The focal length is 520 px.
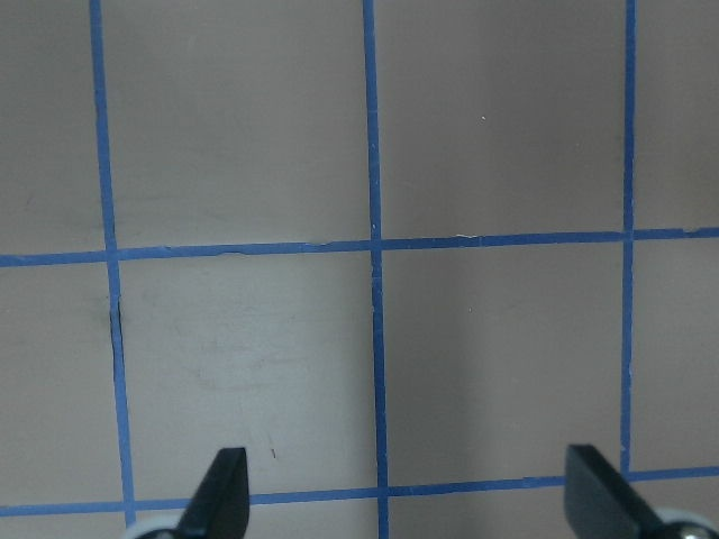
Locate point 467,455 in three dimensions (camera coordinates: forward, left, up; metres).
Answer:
(0.504, -0.100, -0.181)

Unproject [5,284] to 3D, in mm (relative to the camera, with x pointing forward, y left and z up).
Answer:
(469, 325, -15)

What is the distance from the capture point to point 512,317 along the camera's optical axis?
1.623 ft

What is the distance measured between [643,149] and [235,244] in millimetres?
392

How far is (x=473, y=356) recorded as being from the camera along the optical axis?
496 millimetres

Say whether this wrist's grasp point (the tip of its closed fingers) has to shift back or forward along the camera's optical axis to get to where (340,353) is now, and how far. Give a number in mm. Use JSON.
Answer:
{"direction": "forward", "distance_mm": 329}

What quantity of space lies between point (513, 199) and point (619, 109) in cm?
12.9

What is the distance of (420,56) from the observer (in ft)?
1.546

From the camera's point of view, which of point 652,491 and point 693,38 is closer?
point 693,38

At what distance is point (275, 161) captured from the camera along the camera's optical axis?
0.472m

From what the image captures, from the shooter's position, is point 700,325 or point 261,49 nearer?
point 261,49

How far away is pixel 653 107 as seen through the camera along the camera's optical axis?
48.6 centimetres

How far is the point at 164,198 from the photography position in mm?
470

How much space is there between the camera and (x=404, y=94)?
47.3 centimetres

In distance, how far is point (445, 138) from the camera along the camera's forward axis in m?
0.478

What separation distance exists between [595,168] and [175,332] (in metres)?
0.421

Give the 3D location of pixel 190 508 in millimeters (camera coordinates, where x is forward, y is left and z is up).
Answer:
(114, 38, -53)

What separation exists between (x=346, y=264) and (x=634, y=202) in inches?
10.98

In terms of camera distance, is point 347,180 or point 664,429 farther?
point 664,429

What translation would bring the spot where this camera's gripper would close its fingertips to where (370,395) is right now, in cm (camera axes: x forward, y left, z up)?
(33.4, 0.6, -6.3)

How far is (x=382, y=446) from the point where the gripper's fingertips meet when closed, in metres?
0.357

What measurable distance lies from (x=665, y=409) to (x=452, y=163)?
0.321 meters

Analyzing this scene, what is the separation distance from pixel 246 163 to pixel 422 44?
0.633 ft

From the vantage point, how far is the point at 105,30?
1.494 ft

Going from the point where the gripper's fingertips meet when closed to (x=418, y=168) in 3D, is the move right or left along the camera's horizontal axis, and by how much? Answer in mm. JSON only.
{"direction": "right", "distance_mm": 38}
